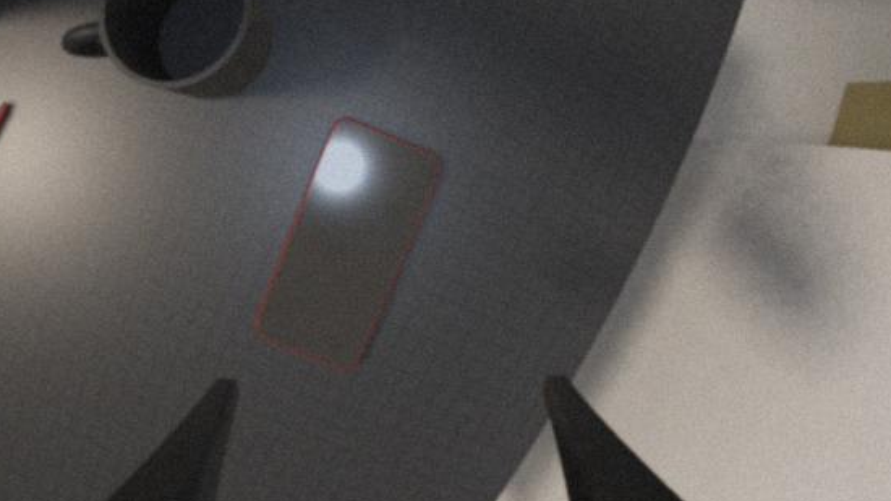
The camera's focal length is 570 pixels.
<question>Project the fingertip-to-phone seen at 347,244 vector onto the approach axis: how long is it? A rough figure will do.</question>
<answer>About 19 centimeters</answer>
<question>Relative to where the hand is now, is the mug seen at 180,20 left or right?</question>
<answer>Left</answer>
<question>Lateral offset direction of the phone seen at 347,244 relative to the TCP: left or right?</question>
<answer>Left</answer>
<question>Tell me whether pixel 459,440 is left or right of the end effector.</question>
<answer>Right</answer>
<question>How far forward is the mug seen at 180,20, measured from the fingertips along where the gripper points? A rough figure will do.</question>
<answer>About 23 centimeters</answer>
